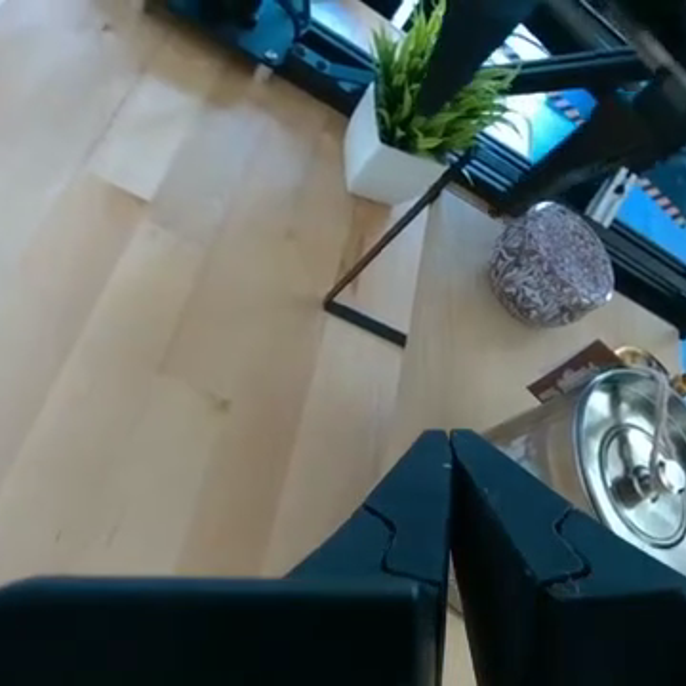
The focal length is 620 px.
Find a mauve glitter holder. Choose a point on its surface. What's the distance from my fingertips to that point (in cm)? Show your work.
Where the fingertips would meet: pixel (444, 456), depth ≈ 11.0 cm
Mauve glitter holder: pixel (551, 262), depth ≈ 30.4 cm
Ahead = object depth - fingertip depth = 30.4 - 11.0 = 19.4 cm
Right of the fingertips ≈ 7.1 cm
Down from the fingertips ≈ -6.2 cm
Straight-line distance = √(ahead² + right² + down²) = √(19.4² + 7.1² + (-6.2)²) = 21.6 cm
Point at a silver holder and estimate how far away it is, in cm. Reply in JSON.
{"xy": [648, 467], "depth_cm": 20.1}
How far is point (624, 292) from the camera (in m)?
0.682
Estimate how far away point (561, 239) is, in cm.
30.7
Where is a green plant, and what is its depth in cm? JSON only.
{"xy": [425, 96], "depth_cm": 27.0}
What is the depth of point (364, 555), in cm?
6.2
